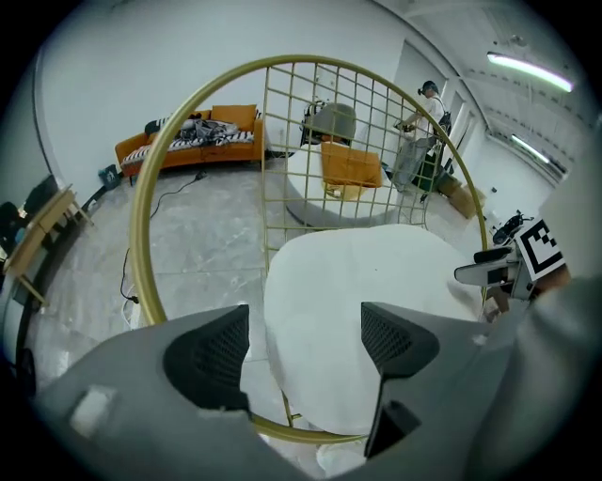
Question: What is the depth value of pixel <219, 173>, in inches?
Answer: It's roughly 52.4 inches from the lens.

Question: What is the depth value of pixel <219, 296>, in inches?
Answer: It's roughly 21.8 inches from the lens.

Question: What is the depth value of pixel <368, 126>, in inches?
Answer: It's roughly 71.0 inches from the lens.

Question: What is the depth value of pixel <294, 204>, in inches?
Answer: It's roughly 36.8 inches from the lens.

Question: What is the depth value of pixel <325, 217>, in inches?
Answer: It's roughly 33.6 inches from the lens.

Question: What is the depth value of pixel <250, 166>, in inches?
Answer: It's roughly 60.7 inches from the lens.

